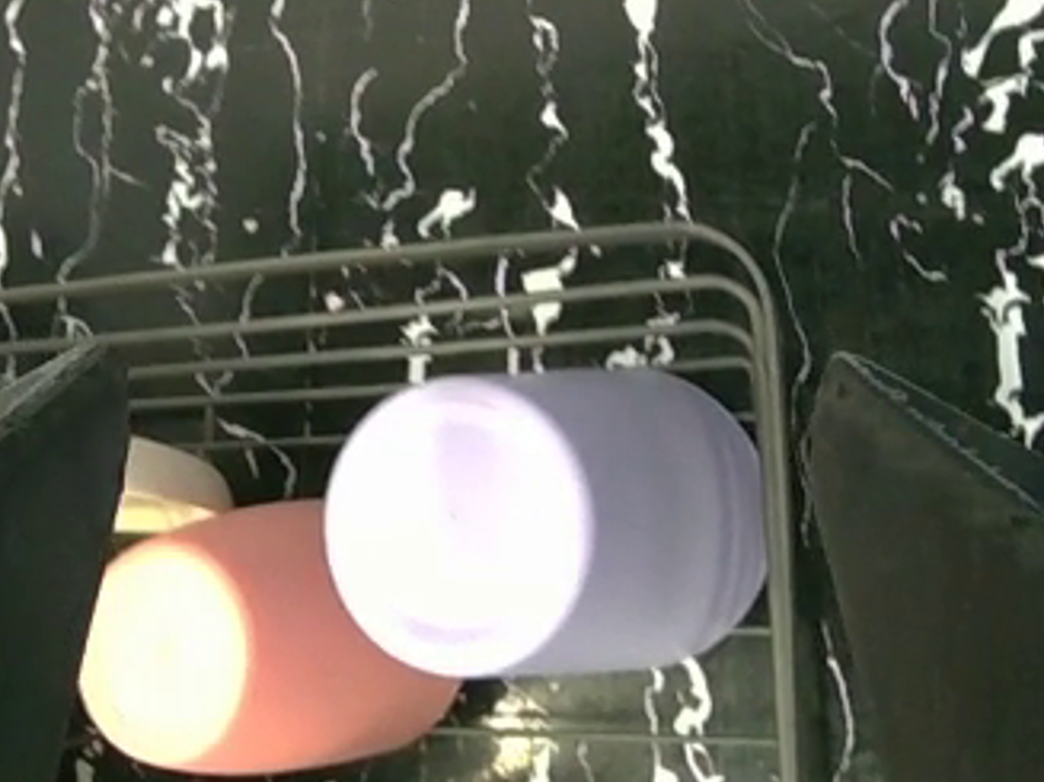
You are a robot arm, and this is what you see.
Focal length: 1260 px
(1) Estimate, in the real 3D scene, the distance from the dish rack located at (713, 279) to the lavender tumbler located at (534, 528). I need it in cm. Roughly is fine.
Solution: 17 cm
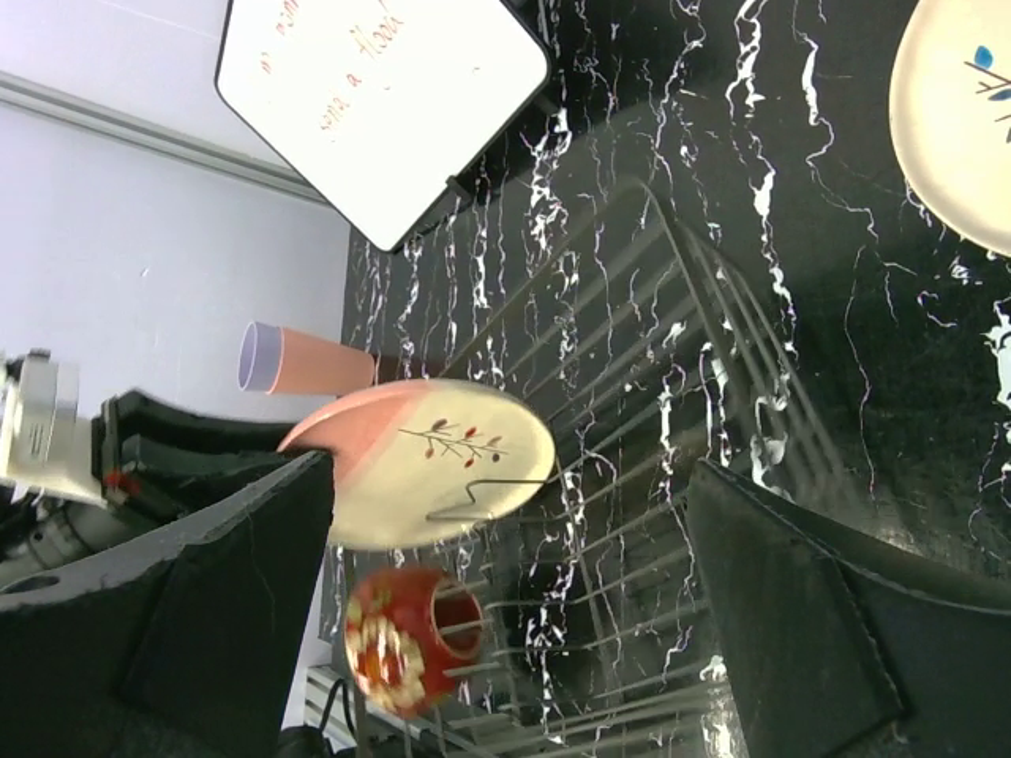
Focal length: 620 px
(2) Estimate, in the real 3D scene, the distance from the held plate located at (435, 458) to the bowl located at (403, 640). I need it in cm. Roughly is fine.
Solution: 13 cm
